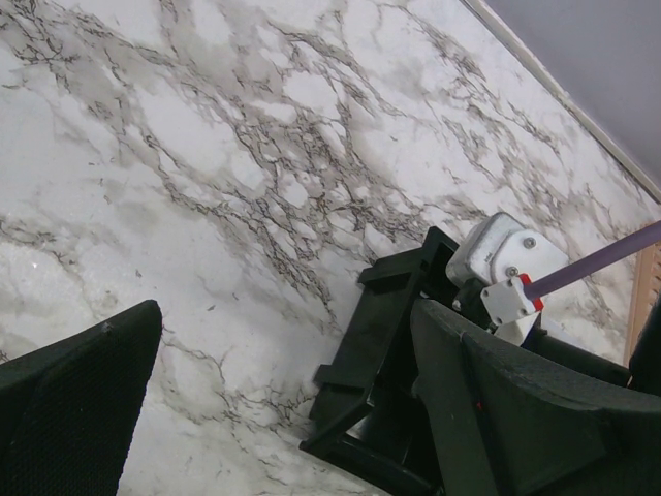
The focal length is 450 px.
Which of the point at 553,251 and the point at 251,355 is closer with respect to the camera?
the point at 553,251

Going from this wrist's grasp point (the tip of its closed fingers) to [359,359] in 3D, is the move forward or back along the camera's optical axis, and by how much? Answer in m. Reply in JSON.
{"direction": "forward", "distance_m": 0.167}

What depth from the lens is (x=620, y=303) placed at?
1.942 feet

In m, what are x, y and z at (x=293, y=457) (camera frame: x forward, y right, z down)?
(0.327, -0.028, 0.155)

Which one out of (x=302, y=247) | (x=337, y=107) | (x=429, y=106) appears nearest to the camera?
(x=302, y=247)

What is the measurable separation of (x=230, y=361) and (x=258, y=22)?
0.932 ft

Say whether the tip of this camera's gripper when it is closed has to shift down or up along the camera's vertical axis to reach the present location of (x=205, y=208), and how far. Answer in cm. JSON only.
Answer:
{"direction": "up", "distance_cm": 5.0}

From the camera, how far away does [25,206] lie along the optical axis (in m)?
0.27

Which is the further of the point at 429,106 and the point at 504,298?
the point at 429,106

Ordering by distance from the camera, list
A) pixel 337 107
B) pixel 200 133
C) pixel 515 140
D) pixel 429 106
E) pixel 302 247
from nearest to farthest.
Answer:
pixel 200 133 → pixel 302 247 → pixel 337 107 → pixel 429 106 → pixel 515 140

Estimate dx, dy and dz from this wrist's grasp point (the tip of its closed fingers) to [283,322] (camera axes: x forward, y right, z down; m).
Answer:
(0.195, -0.022, 0.037)

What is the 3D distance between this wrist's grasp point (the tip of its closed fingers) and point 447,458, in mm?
65

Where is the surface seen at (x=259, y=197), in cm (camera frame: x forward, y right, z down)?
(35.3, -5.7, -4.0)

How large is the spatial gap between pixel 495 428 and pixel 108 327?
9.2cm

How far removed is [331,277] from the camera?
374 mm

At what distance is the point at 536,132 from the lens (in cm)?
56.8

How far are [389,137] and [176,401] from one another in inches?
11.85

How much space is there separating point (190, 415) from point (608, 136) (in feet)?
2.19

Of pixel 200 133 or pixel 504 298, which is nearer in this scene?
pixel 504 298

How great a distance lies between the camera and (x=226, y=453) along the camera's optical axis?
30.3 centimetres

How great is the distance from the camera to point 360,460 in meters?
0.30

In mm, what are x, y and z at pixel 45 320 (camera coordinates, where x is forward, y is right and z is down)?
(262, -174, 44)

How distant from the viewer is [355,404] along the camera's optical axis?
28.7 cm

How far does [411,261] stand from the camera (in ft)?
1.08

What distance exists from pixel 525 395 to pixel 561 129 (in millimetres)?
615

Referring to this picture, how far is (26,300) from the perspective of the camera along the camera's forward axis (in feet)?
0.85

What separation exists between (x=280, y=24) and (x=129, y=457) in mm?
362
